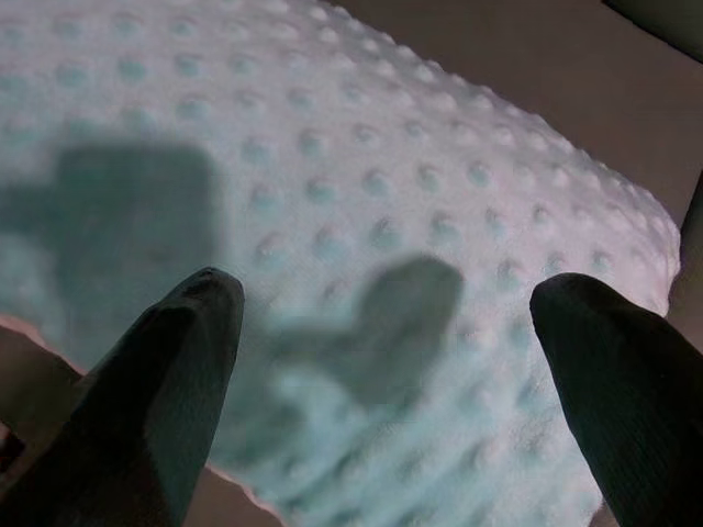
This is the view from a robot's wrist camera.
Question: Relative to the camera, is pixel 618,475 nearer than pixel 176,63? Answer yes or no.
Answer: yes

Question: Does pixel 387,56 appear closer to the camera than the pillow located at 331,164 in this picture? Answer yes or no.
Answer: no

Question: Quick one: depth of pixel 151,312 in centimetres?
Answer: 7.7 centimetres

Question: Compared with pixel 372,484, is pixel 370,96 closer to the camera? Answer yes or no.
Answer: no

